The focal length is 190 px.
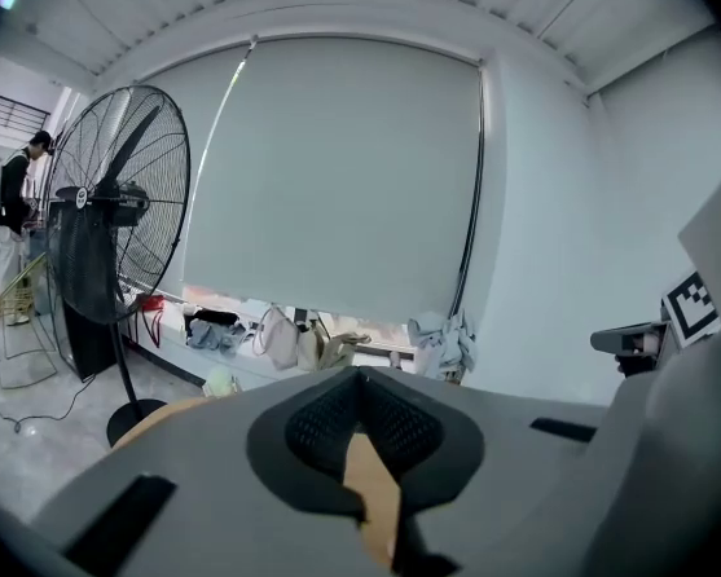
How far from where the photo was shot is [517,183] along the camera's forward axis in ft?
2.427

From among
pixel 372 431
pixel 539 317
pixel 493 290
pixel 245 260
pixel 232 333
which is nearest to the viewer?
pixel 372 431

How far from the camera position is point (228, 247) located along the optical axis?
100.0 cm

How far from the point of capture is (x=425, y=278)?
3.610 feet

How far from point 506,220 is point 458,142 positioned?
59.4cm

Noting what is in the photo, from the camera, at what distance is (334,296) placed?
109.0cm

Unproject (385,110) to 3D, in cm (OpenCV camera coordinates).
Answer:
(15.0, -104.5, 89.0)

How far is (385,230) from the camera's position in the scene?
1.035 metres

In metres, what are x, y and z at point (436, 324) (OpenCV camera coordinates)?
(0.390, 0.185, 0.966)

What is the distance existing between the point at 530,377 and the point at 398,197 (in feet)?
3.496

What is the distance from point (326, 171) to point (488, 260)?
0.981 m

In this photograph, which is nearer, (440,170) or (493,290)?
(493,290)

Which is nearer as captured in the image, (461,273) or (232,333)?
(232,333)

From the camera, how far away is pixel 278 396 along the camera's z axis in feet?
0.255

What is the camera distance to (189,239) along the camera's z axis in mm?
973

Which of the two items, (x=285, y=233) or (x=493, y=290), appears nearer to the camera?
(x=493, y=290)

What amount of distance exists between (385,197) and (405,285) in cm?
50.7

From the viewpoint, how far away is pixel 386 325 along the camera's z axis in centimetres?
123.5

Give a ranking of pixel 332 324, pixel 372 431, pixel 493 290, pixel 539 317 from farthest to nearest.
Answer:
pixel 332 324 > pixel 493 290 > pixel 539 317 > pixel 372 431

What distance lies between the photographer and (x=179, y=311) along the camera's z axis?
1046 millimetres

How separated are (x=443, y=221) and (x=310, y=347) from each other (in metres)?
0.981

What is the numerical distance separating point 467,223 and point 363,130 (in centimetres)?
82.3

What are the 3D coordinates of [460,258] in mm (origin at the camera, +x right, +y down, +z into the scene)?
(595, -176, 1087)
